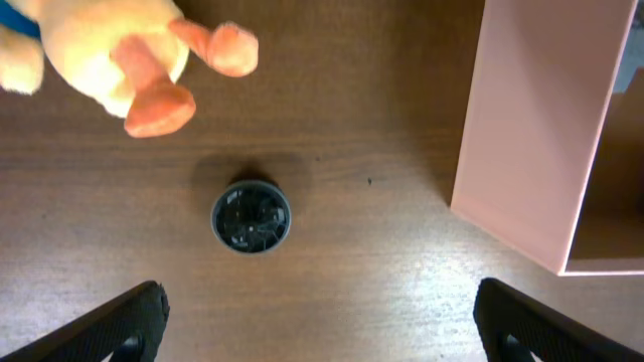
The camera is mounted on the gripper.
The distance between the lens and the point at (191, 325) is 25 centimetres.
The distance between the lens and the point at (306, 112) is 23 centimetres.
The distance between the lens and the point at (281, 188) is 24 centimetres.
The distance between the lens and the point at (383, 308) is 28 centimetres.
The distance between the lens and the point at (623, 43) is 14 centimetres.
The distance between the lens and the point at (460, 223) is 27 centimetres.
